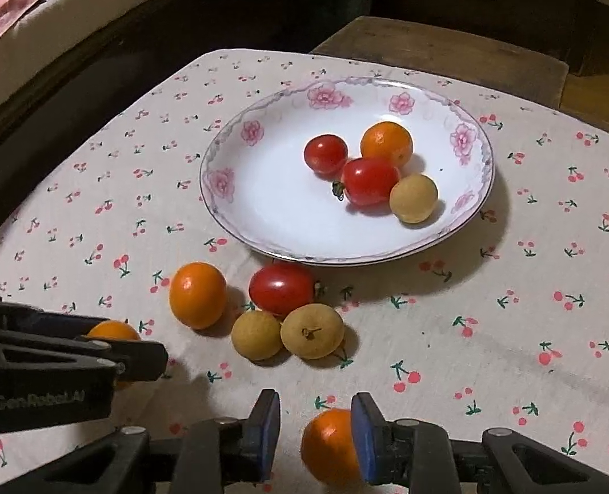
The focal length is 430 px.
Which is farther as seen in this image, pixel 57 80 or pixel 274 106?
pixel 57 80

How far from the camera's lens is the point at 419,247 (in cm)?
20.4

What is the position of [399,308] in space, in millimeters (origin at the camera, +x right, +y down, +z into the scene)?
(51, 33, 222)

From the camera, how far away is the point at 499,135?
30.2 centimetres

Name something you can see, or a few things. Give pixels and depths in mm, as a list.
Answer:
- flowered white plate (264, 208): 275 mm
- wooden stool (453, 55): 418 mm
- red tomato (281, 287): 218 mm
- small orange (329, 454): 139 mm

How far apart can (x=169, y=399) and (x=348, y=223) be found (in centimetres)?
14.6

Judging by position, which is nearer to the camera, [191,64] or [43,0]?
[43,0]

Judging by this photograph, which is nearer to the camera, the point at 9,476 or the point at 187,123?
the point at 9,476

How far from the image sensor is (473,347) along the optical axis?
0.662 feet

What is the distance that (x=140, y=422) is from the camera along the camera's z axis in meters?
0.20

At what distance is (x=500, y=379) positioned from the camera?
0.620ft

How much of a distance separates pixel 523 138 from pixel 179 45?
0.44m

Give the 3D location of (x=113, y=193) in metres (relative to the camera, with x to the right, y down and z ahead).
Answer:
(-0.156, -0.048, 0.324)

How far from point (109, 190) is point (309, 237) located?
184mm

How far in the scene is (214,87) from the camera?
0.41 meters

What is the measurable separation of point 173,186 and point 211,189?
0.230 feet

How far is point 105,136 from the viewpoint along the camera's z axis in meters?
0.39

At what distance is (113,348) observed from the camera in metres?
0.16
